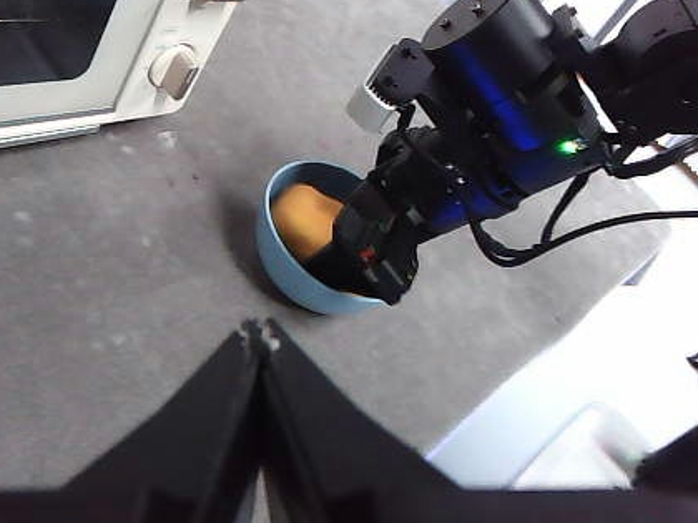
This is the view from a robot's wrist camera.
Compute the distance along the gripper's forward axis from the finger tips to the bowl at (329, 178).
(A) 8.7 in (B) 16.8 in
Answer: (B)
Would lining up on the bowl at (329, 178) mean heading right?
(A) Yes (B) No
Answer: (A)
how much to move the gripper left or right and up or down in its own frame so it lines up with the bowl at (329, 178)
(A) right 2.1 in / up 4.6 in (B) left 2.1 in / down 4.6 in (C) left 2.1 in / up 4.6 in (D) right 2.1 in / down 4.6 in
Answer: (D)
